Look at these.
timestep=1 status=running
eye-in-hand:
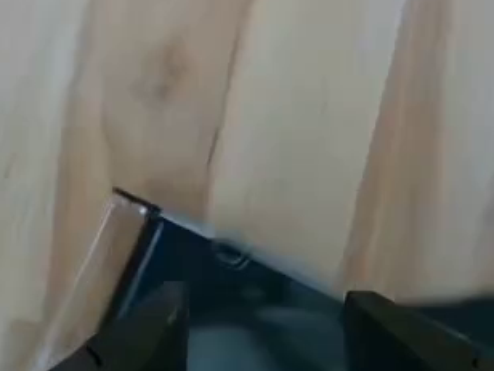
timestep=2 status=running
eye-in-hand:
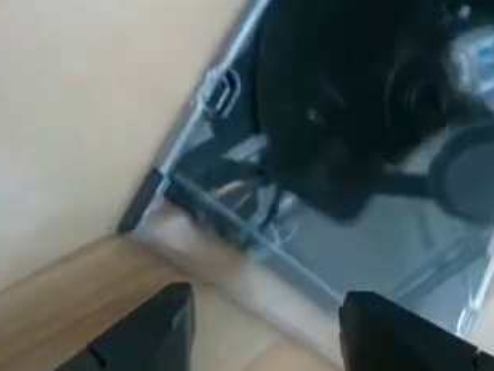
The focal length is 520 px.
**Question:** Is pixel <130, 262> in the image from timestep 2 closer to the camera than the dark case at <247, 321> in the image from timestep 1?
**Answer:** Yep

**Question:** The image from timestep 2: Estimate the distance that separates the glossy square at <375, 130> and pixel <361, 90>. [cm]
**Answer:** 1

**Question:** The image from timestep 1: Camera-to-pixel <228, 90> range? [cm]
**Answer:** 15

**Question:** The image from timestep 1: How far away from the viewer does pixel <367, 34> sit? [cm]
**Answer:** 17

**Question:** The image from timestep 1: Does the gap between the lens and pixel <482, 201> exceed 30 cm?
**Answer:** Nope

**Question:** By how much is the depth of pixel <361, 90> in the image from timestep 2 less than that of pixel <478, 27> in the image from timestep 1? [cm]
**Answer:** 6

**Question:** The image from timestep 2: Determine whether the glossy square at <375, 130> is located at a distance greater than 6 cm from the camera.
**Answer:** Yep

